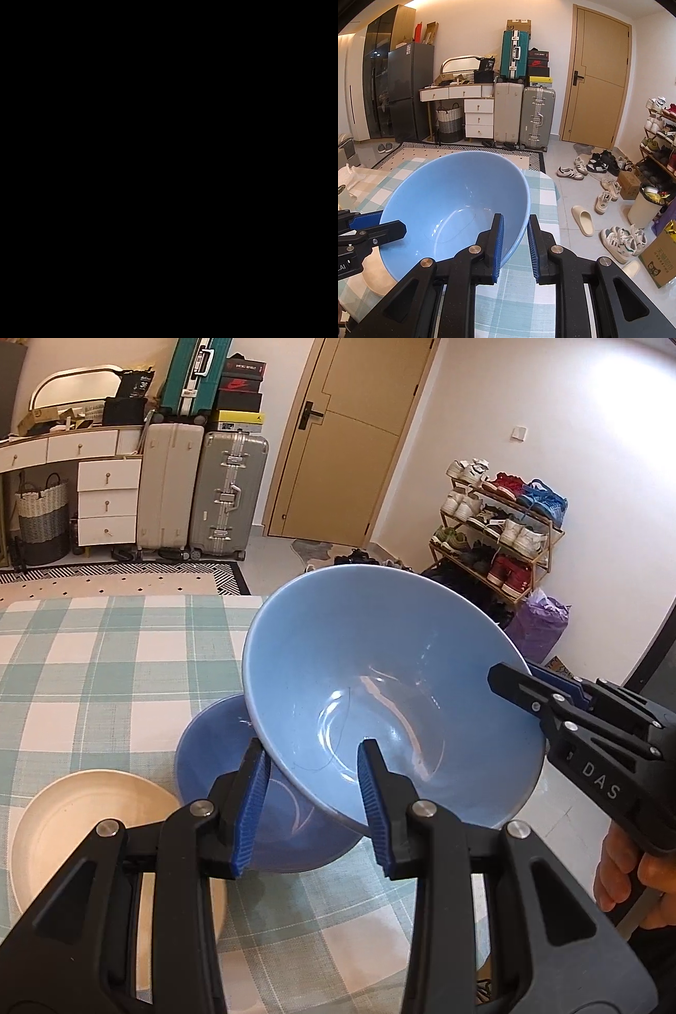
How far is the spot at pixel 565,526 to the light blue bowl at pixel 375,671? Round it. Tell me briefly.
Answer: It's about 169 cm.
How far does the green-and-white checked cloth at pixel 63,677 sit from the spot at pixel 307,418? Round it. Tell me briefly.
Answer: About 218 cm.
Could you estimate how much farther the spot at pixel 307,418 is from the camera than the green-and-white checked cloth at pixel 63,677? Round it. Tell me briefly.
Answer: Close to 130 cm.
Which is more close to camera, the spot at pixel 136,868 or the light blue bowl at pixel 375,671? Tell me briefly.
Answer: I'd say the spot at pixel 136,868.
